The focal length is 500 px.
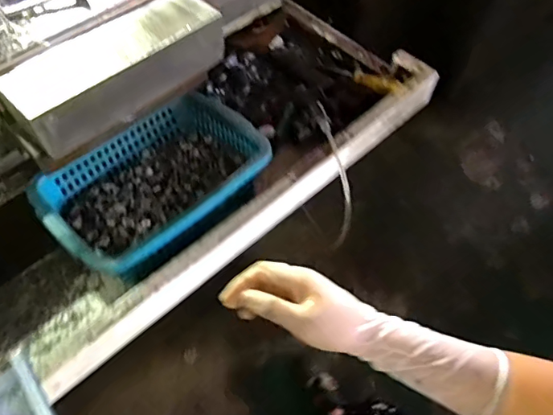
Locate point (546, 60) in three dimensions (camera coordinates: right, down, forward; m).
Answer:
(1.112, -0.605, 2.048)

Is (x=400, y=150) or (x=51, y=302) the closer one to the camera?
(x=51, y=302)

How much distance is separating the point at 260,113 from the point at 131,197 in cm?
32.8

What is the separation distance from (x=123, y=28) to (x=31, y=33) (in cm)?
10.9

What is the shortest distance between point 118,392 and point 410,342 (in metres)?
1.114

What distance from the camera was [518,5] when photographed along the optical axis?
1793 mm

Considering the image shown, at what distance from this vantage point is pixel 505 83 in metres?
2.224

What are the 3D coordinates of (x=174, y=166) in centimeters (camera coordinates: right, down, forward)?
(-18.5, -7.4, 90.5)

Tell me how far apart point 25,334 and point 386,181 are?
4.372 feet

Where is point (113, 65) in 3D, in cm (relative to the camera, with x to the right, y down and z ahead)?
(-19.8, -17.2, 60.3)

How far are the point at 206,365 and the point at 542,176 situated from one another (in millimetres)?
1366

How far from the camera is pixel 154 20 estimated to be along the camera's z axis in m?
0.657

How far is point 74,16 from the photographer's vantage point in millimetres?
636

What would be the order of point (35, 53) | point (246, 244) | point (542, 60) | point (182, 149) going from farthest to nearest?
point (542, 60) → point (182, 149) → point (246, 244) → point (35, 53)

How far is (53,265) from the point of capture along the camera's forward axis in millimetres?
836

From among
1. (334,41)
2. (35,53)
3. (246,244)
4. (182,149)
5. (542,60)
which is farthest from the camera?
(542,60)

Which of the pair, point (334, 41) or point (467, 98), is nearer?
point (334, 41)

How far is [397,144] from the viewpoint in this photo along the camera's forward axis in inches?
72.26

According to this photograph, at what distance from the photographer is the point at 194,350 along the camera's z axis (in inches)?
54.63

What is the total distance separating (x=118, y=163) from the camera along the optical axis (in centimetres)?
89.9

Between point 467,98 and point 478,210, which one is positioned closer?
point 478,210

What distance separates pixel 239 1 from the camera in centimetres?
87.9

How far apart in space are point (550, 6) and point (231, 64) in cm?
128.1
